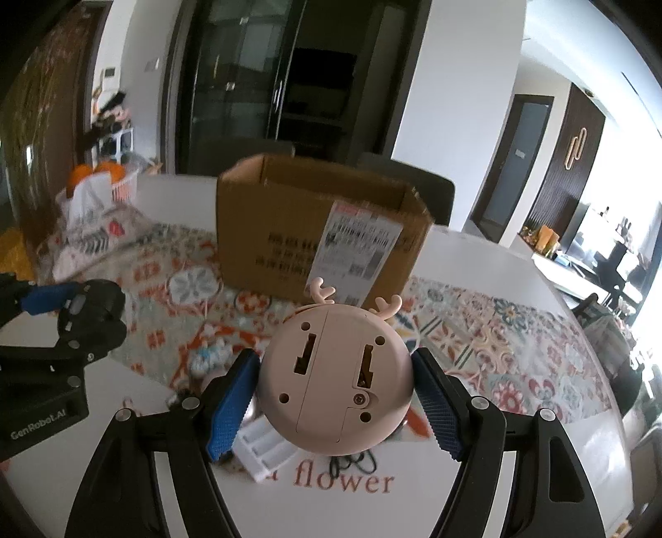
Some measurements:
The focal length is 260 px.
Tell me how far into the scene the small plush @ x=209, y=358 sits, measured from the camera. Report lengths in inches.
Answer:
9 in or so.
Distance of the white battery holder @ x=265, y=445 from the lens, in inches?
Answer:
Estimated at 7 in.
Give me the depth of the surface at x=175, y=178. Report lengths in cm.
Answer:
About 63 cm.
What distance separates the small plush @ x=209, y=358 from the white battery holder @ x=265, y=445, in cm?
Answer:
roughly 10 cm
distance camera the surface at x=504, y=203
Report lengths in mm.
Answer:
Close to 2802 mm.
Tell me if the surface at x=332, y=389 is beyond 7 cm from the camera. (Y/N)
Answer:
Y
